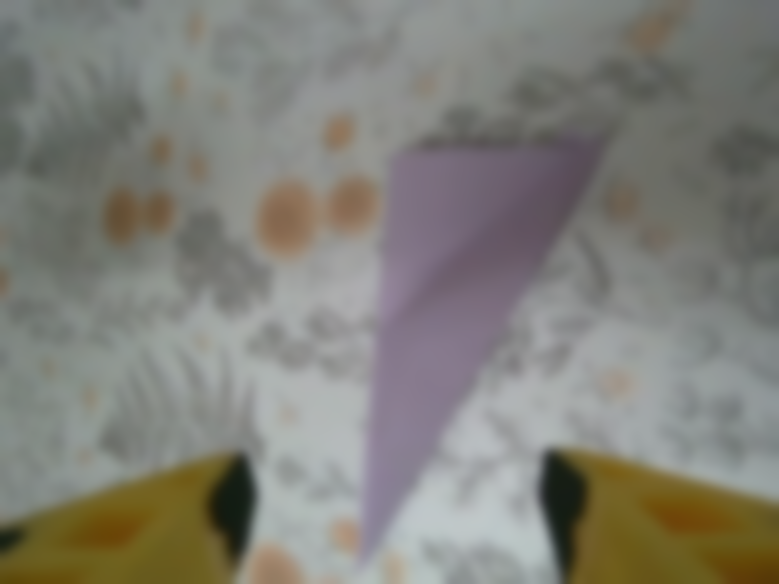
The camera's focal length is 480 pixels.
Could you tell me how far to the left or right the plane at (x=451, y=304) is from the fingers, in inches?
Right 1.0 in
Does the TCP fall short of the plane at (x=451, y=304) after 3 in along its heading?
Yes
